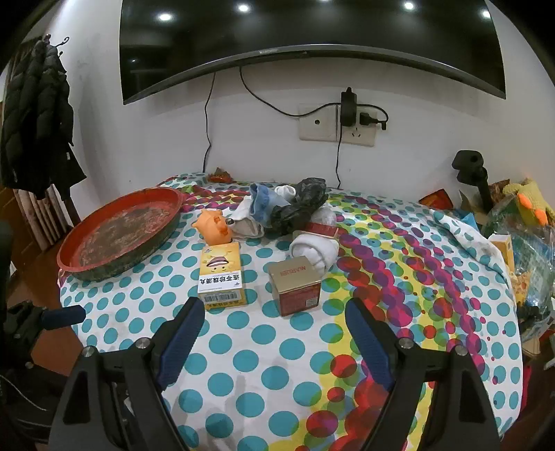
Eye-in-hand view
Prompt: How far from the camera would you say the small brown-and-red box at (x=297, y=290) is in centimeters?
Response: Roughly 20.1 centimetres.

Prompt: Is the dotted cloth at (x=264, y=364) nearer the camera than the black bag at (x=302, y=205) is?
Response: Yes.

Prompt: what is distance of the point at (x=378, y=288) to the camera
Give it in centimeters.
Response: Roughly 24.0 centimetres.

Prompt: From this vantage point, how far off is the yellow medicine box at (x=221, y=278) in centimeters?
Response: Roughly 23.4 centimetres.

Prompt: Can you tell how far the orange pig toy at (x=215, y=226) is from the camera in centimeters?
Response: Roughly 29.4 centimetres.

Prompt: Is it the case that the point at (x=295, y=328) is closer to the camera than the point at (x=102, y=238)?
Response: Yes.

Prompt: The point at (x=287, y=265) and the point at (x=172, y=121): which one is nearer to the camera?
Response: The point at (x=287, y=265).

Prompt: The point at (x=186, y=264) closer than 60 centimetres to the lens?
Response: Yes.

